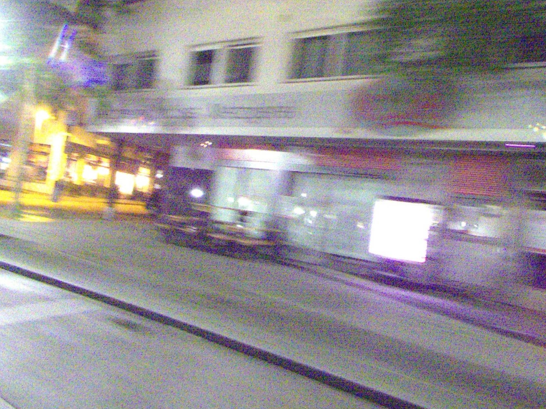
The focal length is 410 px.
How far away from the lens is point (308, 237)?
11.7 metres

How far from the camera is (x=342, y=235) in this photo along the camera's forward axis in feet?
36.5

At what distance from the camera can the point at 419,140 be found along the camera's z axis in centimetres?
878

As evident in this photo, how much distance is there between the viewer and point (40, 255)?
7.39 meters

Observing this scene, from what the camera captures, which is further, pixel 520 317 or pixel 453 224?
pixel 453 224

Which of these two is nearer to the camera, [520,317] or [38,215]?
[520,317]

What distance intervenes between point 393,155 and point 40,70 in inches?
391

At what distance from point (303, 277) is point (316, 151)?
13.6 feet

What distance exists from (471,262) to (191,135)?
29.1 ft

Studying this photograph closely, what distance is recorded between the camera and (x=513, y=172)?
8.47 metres

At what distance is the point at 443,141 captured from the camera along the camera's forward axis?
8.46 meters

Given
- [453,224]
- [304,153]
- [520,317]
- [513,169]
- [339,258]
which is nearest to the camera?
[520,317]

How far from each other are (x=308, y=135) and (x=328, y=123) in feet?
2.04

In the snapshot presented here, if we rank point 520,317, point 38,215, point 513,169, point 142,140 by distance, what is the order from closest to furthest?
point 520,317 → point 513,169 → point 38,215 → point 142,140

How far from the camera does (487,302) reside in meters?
8.24

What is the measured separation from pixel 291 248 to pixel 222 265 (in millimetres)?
3255

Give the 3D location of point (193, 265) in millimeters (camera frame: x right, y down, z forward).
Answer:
(-1557, 1160, 8281)

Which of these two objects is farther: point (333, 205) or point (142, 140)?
point (142, 140)

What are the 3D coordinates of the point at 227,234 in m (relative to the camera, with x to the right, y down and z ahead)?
(-1.26, 0.81, 11.73)

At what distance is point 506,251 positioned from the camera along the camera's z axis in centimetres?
844

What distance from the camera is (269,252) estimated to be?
12022 millimetres

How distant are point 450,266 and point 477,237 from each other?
2.84 ft

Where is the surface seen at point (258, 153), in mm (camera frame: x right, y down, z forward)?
(-425, -1513, 12611)
